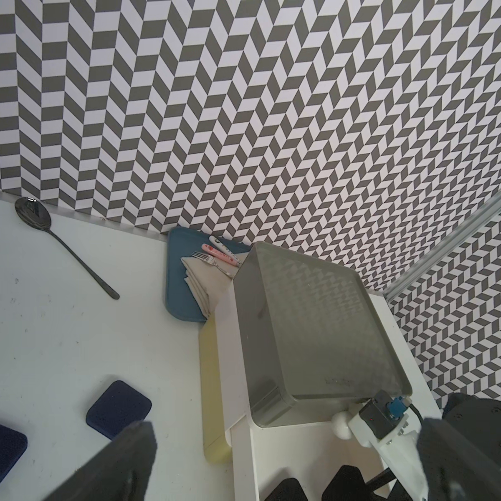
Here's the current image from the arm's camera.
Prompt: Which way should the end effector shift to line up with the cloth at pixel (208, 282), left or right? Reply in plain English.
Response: To line up with the cloth at pixel (208, 282), the gripper must shift left.

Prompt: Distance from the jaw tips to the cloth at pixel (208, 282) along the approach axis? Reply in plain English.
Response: To be level with the cloth at pixel (208, 282), the gripper must still advance 39.4 cm.

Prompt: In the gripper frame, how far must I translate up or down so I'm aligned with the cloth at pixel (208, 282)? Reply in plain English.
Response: The up/down offset of the cloth at pixel (208, 282) from the tool axis, in the tool frame, is 17.3 cm down.

